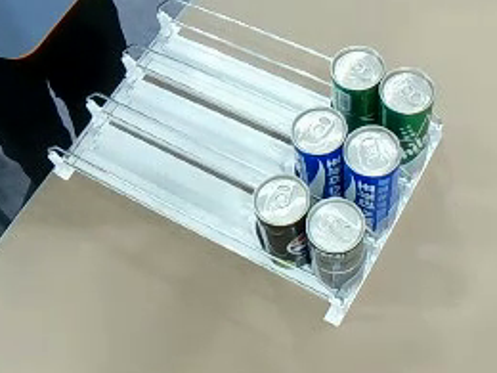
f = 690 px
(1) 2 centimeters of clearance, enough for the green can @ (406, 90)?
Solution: No
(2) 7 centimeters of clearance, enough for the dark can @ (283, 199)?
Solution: Yes
